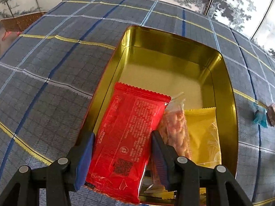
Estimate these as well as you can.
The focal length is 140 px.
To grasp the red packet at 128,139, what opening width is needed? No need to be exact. 2 in
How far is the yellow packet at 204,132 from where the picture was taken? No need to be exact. 5 in
